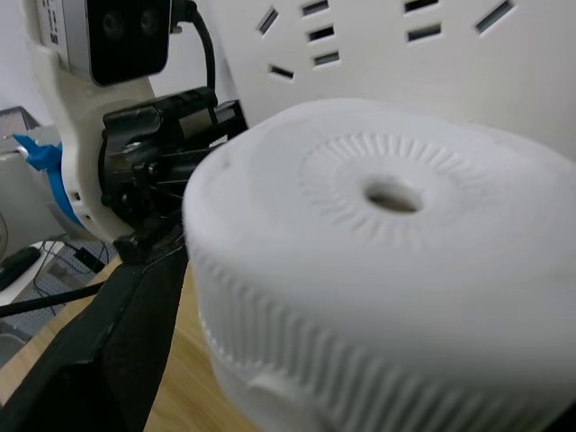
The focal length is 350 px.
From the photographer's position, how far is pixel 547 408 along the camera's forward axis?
0.060 meters

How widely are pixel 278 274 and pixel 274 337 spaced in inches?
0.49

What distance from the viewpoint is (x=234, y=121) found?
0.463 ft

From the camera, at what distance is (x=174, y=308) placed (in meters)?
0.083

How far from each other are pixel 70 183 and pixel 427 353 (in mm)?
128

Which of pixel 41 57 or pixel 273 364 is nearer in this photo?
pixel 273 364

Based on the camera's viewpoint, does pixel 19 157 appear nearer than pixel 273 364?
No

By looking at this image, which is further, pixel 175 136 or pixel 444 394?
pixel 175 136

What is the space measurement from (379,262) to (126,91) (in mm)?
115

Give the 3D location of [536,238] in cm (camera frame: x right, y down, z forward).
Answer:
(5.2, 0.5, 7.3)

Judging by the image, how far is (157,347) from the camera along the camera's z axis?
0.239 ft

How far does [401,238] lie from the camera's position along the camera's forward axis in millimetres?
73

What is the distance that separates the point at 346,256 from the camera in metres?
0.068

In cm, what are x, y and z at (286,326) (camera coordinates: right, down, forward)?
(-0.1, 2.0, 6.3)

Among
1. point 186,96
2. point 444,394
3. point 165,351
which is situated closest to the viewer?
point 444,394

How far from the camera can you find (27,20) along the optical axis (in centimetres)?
10.1

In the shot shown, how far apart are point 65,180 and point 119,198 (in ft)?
0.069

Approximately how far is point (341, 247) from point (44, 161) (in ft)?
0.417

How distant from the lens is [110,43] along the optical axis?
112 millimetres

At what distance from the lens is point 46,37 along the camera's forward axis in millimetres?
107

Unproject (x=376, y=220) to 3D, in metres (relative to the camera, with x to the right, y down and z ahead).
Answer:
(0.019, 0.001, 0.077)

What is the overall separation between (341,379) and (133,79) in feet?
0.393

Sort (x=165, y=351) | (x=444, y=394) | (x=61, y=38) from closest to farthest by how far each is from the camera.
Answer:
(x=444, y=394), (x=165, y=351), (x=61, y=38)
